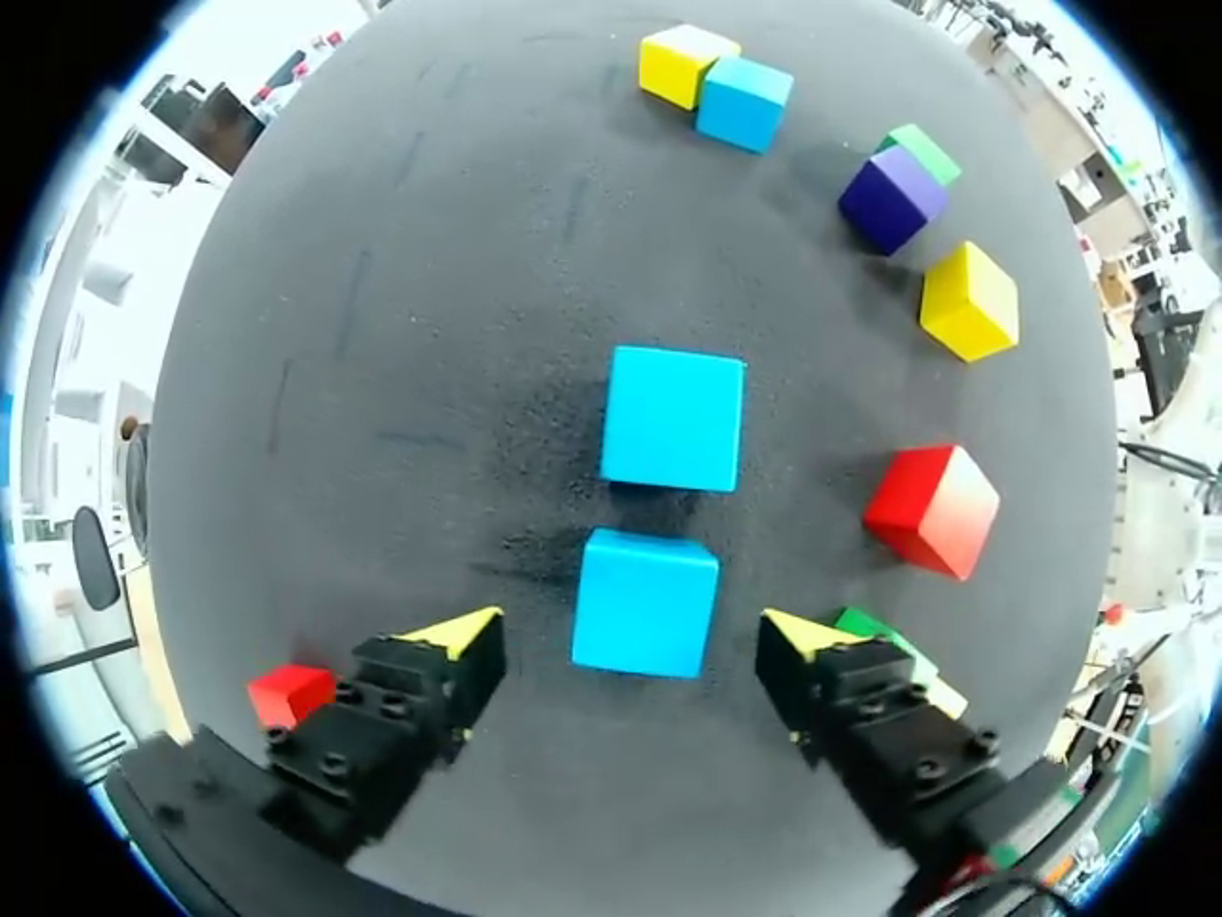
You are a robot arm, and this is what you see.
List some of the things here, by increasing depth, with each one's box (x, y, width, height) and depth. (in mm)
- blue cube: [571, 529, 149, 149]; 87 mm
- red cube: [863, 445, 138, 136]; 87 mm
- blue cube: [601, 346, 144, 147]; 88 mm
- purple cube: [840, 145, 109, 111]; 94 mm
- green cube: [834, 606, 104, 80]; 109 mm

